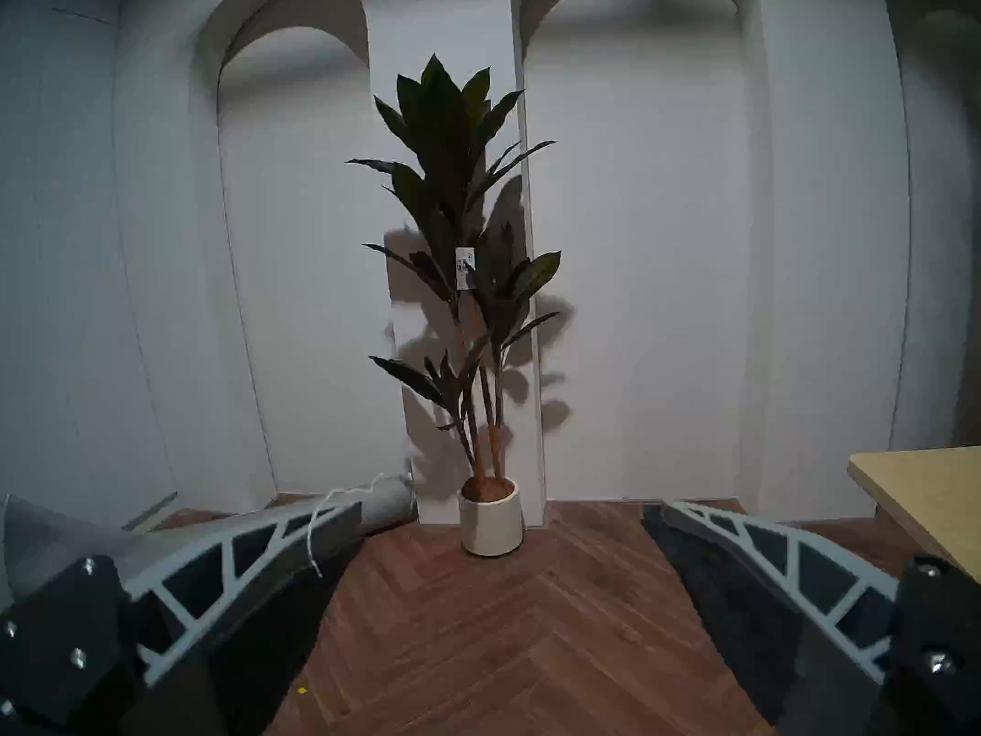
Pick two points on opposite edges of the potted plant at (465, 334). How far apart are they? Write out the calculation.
Physical span ≈ 146.1 cm
Opposite edges: (446, 71), (482, 555)
Span in pixels = √((482 − 446)² + (555 − 71)²) = 485 px
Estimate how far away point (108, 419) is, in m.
1.590
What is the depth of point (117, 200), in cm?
157.8
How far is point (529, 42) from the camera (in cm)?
145.1
